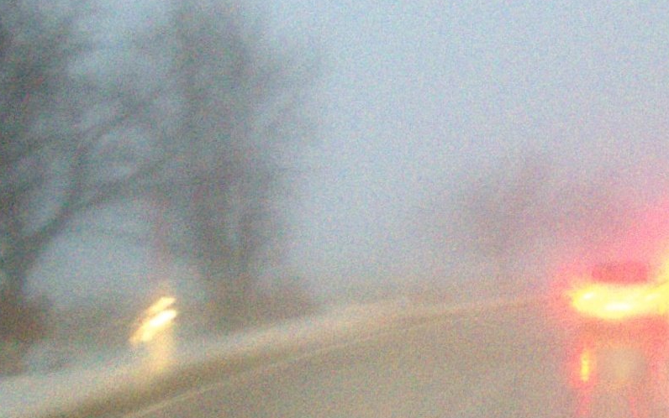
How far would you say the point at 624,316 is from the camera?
85.3 ft

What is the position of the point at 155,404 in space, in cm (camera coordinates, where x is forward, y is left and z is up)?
(1323, 170, -179)

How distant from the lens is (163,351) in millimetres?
16216

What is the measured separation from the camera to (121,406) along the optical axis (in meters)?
13.2

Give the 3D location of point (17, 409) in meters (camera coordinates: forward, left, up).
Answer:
(12.84, 2.88, -1.75)

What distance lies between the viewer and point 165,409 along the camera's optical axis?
12.9 meters

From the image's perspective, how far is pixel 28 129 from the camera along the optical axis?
1961cm

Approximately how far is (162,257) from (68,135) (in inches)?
172

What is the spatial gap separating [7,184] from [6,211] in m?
2.90

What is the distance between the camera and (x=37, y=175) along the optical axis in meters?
20.0

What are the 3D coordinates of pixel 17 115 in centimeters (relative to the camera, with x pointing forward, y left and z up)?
(2011, 449, 127)

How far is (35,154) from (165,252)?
426 cm

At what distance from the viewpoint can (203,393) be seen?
46.7 ft

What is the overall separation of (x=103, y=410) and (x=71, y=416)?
0.46 metres

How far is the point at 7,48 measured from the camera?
19563 mm

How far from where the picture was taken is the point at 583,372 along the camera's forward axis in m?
26.3
